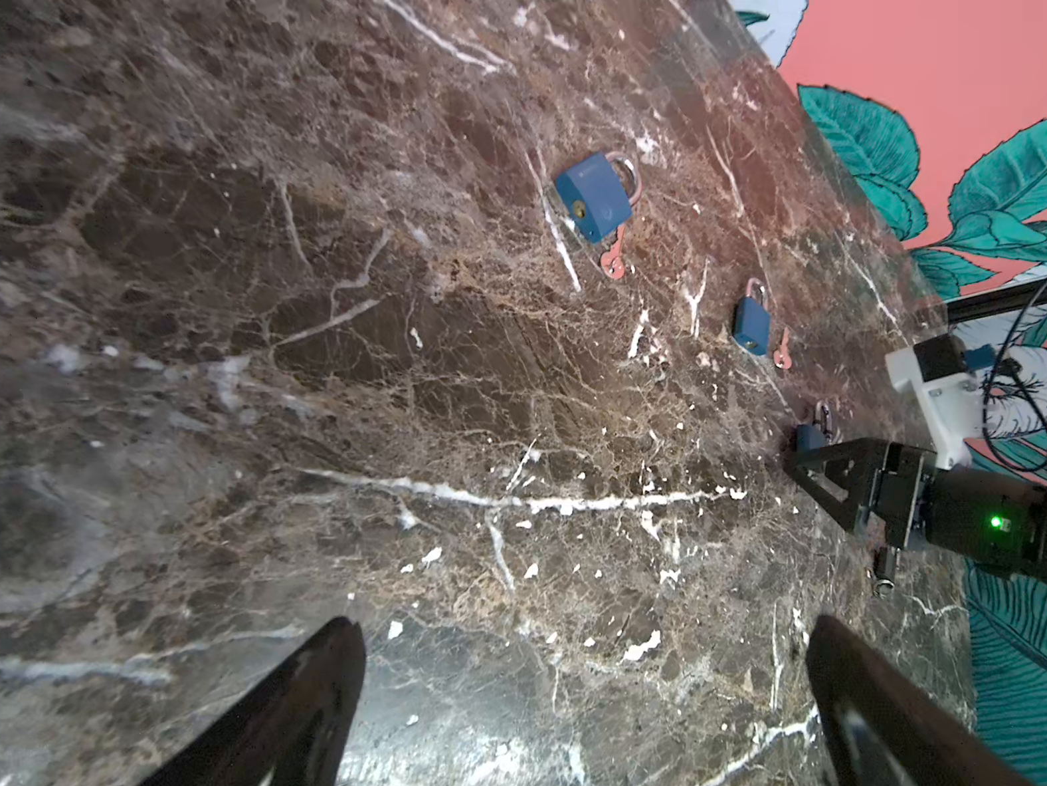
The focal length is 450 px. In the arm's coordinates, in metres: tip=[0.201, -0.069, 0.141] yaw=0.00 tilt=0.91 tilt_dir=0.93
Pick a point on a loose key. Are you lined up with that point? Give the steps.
Loose key: pixel (614, 262)
Going straight down, the gripper lands at: (391, 565)
Error right in the picture: about 0.127 m
Error up in the picture: about 0.171 m
Picture right, in the arm's axes = (cos(yaw), sin(yaw)) = (cos(0.00), sin(0.00)) = (1.000, 0.000)
Picture up, in the arm's axes = (-sin(yaw), cos(yaw)) = (0.000, 1.000)
Move = error right * picture right + error up * picture up = 0.127 * (1.000, 0.000) + 0.171 * (0.000, 1.000) = (0.127, 0.171) m
Goal = tip + move = (0.201, -0.069) + (0.127, 0.171) = (0.328, 0.102) m
Length of the move = sqrt(0.127^2 + 0.171^2) = 0.213 m
Lined up (within 0.02 m)? 0.213 >= 0.02, so no
